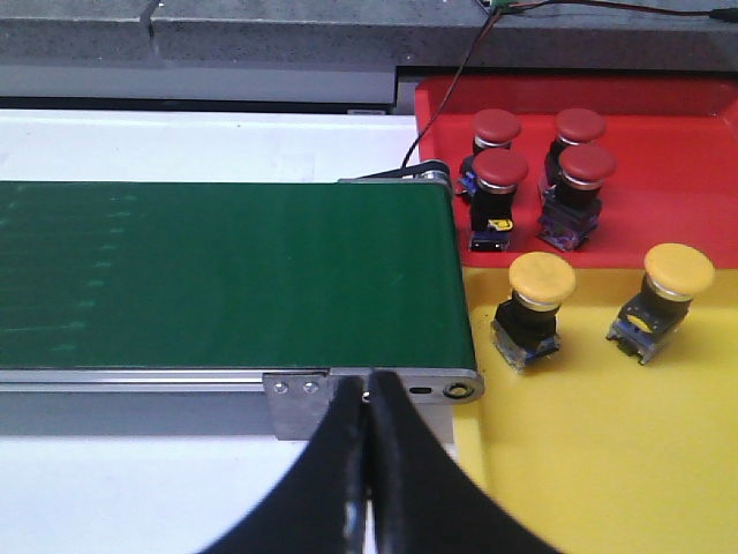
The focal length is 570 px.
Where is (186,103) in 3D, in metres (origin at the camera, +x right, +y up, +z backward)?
(-0.182, 0.163, -0.580)

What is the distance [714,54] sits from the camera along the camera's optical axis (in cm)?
51.6

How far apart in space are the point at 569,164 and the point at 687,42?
0.733 feet

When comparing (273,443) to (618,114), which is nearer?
(273,443)

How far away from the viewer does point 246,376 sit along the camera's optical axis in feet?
0.96

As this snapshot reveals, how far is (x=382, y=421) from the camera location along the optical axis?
0.300ft

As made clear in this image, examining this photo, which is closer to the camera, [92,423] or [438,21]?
[92,423]

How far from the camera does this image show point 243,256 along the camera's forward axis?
345mm

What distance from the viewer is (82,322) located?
310 millimetres

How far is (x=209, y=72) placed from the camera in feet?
1.81

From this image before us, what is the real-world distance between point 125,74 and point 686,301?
0.52 meters

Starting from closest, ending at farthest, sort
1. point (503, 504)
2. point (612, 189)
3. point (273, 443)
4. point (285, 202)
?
1. point (503, 504)
2. point (273, 443)
3. point (285, 202)
4. point (612, 189)

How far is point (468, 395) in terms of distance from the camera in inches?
11.75

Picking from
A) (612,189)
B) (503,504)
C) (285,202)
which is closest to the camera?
(503,504)

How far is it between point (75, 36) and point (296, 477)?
0.55 meters

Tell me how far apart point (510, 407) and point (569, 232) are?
0.482 ft

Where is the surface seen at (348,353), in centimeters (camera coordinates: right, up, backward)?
(-0.9, -4.7, -29.8)

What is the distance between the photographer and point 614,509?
31.0cm

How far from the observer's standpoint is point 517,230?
46.0 cm

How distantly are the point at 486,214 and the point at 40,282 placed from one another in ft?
0.95

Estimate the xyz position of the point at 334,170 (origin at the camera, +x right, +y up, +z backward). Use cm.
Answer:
(-2.8, 8.5, -51.7)

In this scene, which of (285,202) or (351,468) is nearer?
(351,468)

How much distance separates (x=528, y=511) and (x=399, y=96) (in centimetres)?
40.4
